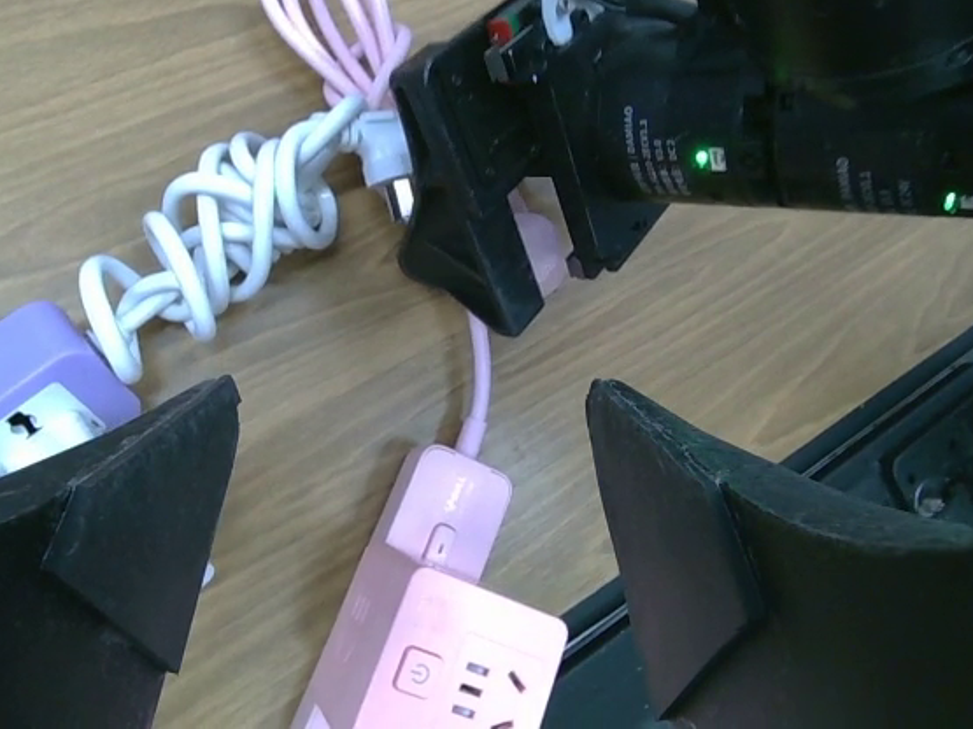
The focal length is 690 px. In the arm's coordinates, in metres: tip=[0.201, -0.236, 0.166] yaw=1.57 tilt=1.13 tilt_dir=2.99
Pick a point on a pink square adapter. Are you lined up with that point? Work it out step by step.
Pink square adapter: at (428, 651)
Spot straight below the gripper: (317, 430)
Error right in the image ≈ 0.025 m
Error up in the image ≈ -0.071 m
Image right, in the arm's axes = (cos(yaw), sin(yaw)) = (cos(1.57), sin(1.57)) = (0.001, 1.000)
Image up, in the arm's axes = (-sin(yaw), cos(yaw)) = (-1.000, 0.001)
Move = error right × image right + error up × image up = 0.025 × (0.001, 1.000) + (-0.071) × (-1.000, 0.001) = (0.071, 0.025) m
Goal = tip + move = (0.201, -0.236) + (0.071, 0.025) = (0.272, -0.211) m
Distance to move = √(0.071² + 0.025²) = 0.075 m
Lined up (within 0.02 m)? 0.075 ≥ 0.02, so no
